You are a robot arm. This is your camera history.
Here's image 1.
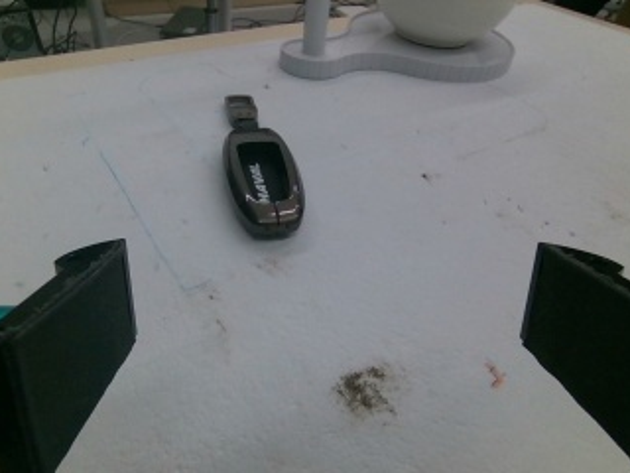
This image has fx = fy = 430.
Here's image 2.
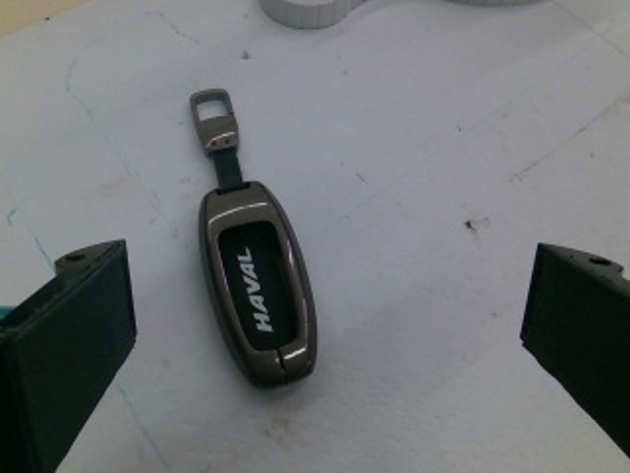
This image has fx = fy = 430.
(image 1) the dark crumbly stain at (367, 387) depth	6.6 inches.
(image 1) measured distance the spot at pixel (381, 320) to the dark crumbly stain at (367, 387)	1.3 inches.
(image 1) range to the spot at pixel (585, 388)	3.2 inches.
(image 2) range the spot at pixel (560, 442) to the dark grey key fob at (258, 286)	5.3 inches.
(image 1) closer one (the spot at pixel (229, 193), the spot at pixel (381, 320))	The spot at pixel (381, 320).
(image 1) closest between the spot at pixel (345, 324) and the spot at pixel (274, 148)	The spot at pixel (345, 324).
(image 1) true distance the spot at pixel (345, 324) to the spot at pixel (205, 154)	5.8 inches.
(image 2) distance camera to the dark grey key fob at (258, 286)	6.8 inches.
